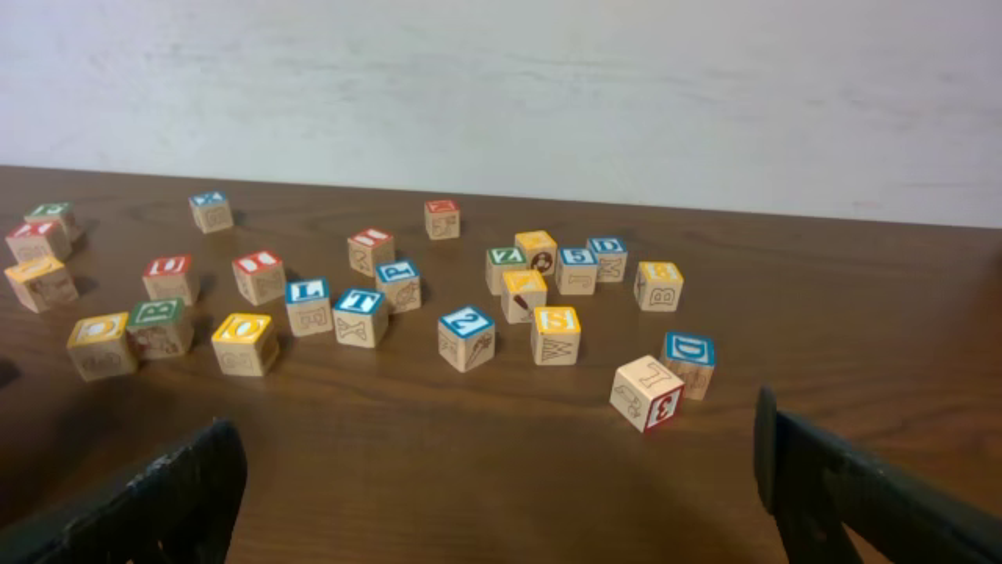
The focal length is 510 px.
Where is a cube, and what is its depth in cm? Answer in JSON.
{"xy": [245, 339], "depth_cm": 32.6}
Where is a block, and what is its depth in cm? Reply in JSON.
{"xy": [645, 398], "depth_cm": 29.4}
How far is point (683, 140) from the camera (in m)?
0.56
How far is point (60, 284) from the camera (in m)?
0.39
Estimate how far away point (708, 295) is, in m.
0.44
